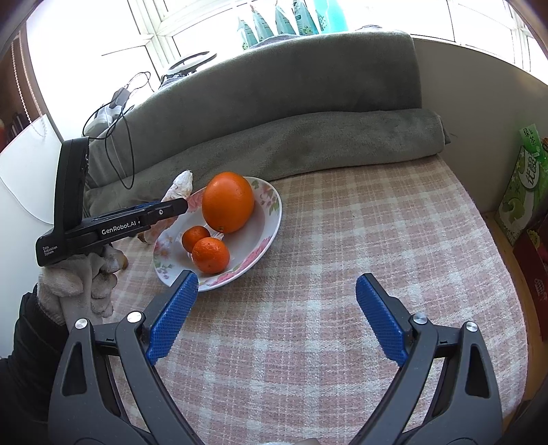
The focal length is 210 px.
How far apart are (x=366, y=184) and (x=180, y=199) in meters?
0.232

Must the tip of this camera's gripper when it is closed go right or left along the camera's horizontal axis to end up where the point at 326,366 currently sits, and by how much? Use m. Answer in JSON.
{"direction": "right", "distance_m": 0.039}

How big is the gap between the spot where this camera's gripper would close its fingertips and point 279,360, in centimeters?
8.7

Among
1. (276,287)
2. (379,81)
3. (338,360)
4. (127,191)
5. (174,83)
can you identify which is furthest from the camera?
(127,191)

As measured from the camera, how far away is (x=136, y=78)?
0.412 meters

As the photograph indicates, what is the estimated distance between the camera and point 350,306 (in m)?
0.163

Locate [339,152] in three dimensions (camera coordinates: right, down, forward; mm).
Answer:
(90, -91, 280)

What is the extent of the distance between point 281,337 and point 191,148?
0.332 metres

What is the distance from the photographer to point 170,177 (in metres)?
0.347

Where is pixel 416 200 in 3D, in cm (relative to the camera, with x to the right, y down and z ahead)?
(17.4, -1.9, 21.8)

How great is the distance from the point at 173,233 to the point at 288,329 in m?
0.204

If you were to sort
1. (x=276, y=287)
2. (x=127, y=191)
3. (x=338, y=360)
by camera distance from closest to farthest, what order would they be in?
(x=338, y=360), (x=276, y=287), (x=127, y=191)

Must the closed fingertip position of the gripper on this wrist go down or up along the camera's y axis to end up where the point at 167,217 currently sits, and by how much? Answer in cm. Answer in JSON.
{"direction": "up", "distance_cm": 3.5}

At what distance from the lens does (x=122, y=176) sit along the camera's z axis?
1.370 feet

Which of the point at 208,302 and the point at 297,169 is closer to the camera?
the point at 208,302

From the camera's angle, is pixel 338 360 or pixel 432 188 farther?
pixel 432 188

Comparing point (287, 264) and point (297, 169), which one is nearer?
point (287, 264)

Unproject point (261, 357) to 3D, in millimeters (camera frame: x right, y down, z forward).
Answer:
(-12, 122, 153)

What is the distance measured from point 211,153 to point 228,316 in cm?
25.8

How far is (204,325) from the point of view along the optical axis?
188mm

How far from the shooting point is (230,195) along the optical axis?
0.754 feet

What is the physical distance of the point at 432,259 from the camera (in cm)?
16.3

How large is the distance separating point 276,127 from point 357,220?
178 mm

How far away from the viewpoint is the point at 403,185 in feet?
0.791

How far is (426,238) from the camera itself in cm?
18.1

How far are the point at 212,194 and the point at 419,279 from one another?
0.234 metres

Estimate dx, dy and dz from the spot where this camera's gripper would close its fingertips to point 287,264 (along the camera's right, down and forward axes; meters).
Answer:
(0.011, 0.014, 0.089)
